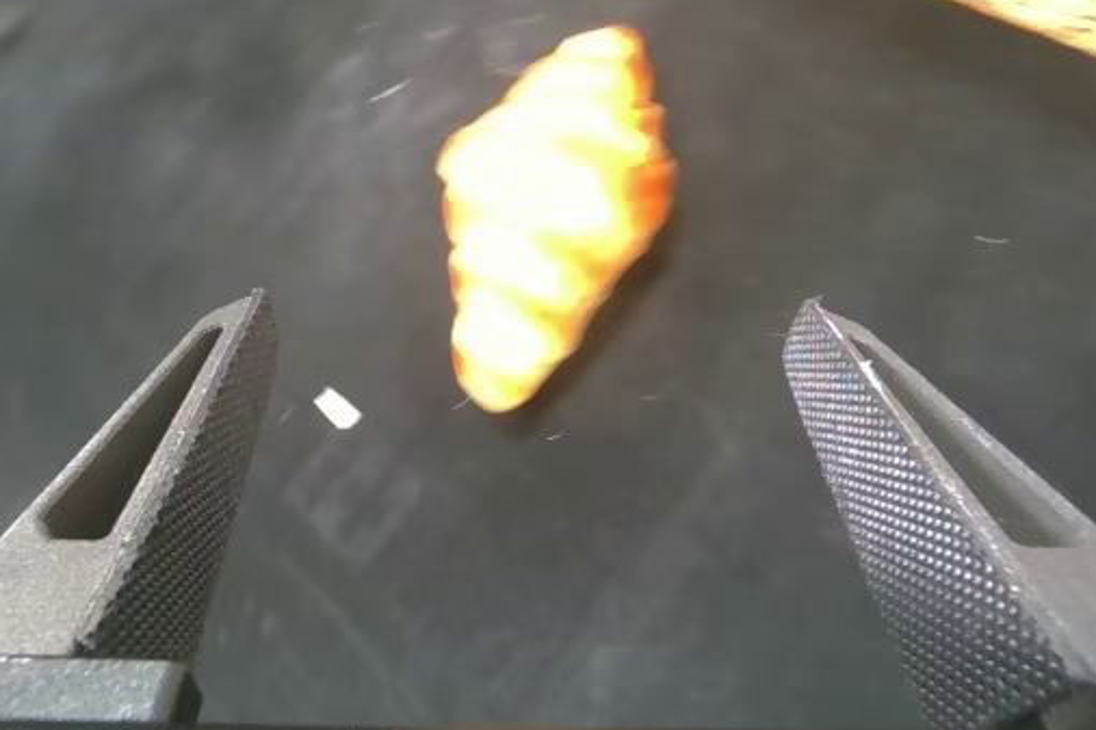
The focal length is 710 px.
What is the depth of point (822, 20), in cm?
27.3
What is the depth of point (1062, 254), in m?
0.234
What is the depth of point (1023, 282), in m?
0.236
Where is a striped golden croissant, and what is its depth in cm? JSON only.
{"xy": [557, 167], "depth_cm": 24.8}
